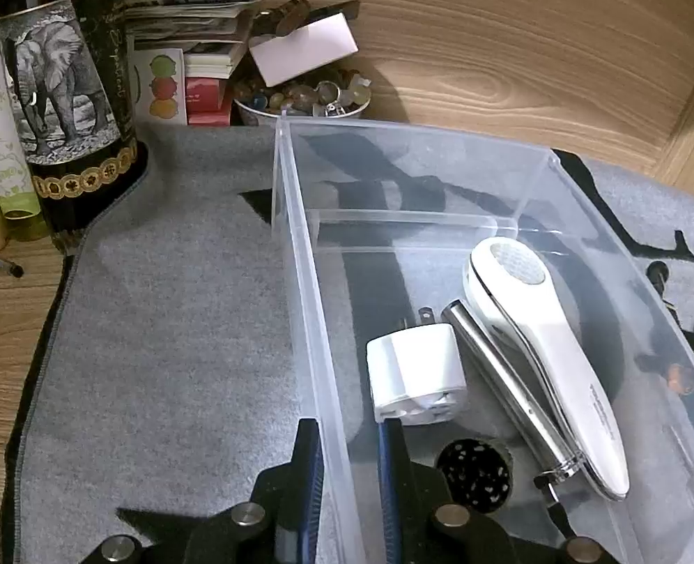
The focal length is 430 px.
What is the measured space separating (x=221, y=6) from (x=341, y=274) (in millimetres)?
184

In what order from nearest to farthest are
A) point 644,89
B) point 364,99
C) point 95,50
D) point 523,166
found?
point 95,50 < point 523,166 < point 364,99 < point 644,89

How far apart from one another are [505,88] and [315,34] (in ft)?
0.71

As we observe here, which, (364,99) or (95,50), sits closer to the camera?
(95,50)

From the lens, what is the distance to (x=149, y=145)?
244mm

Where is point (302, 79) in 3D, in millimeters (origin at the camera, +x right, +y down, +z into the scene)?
(-35, -156, 303)

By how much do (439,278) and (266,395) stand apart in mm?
122

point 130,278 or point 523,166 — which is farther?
point 523,166

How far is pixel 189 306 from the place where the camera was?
0.678 ft

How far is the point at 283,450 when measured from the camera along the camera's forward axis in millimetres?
164

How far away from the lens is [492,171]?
237mm

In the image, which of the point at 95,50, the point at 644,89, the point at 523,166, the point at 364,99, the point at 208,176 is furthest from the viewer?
the point at 644,89

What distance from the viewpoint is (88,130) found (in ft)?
0.59

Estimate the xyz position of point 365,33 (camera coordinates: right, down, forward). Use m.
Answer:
(0.015, -0.224, 0.339)

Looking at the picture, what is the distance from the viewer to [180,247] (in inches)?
9.05

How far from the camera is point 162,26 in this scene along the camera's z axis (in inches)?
8.23

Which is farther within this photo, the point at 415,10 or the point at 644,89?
the point at 644,89

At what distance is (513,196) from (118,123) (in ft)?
0.77

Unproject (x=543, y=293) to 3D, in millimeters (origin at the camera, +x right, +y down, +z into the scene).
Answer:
(99, 4, 199)

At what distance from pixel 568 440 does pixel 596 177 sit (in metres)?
0.32

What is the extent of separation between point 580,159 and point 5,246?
1.711ft

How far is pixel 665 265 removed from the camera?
28.3cm

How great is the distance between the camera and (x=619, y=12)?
31.6cm
